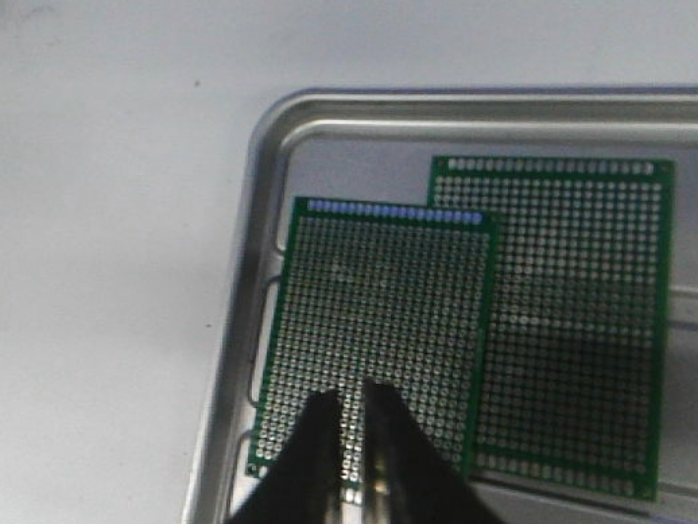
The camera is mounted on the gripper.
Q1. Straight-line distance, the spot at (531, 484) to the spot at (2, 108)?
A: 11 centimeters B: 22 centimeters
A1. B

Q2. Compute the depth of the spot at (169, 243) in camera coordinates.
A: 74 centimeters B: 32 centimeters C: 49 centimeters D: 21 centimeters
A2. D

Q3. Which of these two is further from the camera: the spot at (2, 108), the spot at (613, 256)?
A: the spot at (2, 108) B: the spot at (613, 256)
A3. A

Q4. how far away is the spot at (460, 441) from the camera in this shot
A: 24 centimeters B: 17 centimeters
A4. B

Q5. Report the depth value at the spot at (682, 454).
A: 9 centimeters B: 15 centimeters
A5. B

